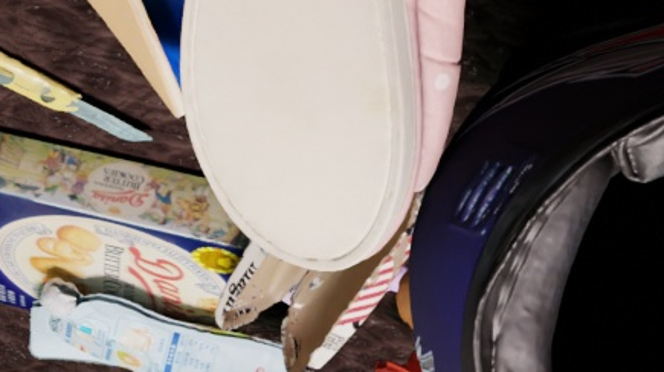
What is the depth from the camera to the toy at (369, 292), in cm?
88.2
